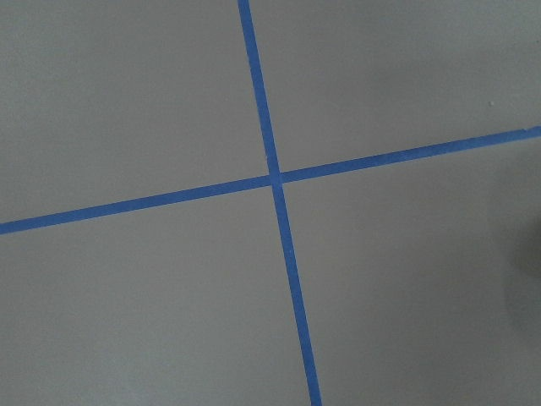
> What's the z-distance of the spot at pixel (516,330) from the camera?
36.9 centimetres
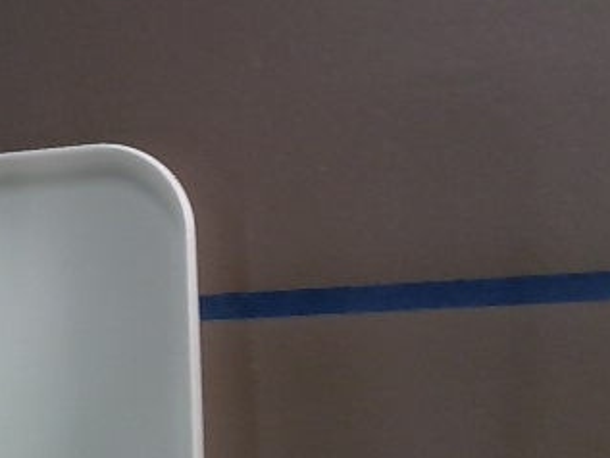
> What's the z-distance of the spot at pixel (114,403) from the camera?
32.4 centimetres
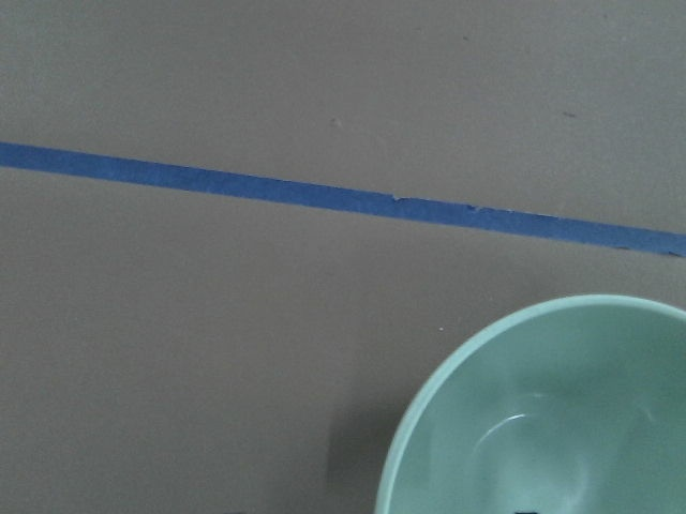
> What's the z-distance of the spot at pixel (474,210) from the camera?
20.6 centimetres
